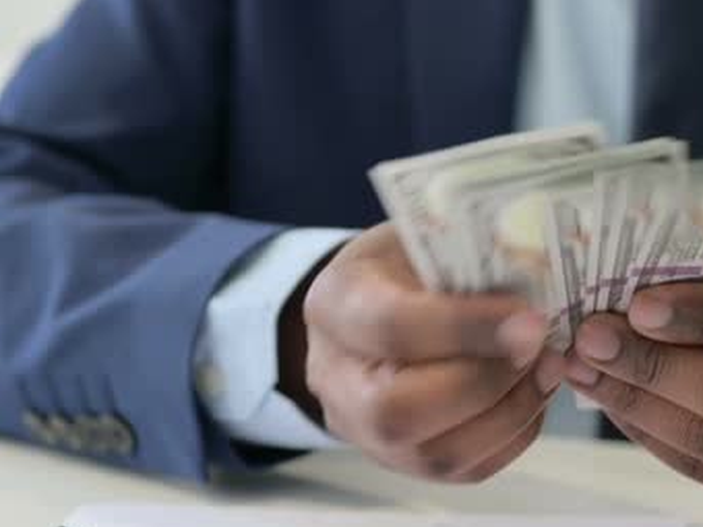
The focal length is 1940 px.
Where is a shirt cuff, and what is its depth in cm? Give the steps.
Location: (255, 344)
Edges: (242, 441), (278, 236)
Size in the image = sqrt((278 - 242)^2 + (441 - 236)^2) = 208 px
Real size: about 8.6 cm
Depth = focal length * real size / size in the image = 1940 * 8.6 / 208 = 80.2 cm
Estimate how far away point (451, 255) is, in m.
0.624
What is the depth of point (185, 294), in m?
0.821
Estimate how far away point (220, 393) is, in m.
0.816
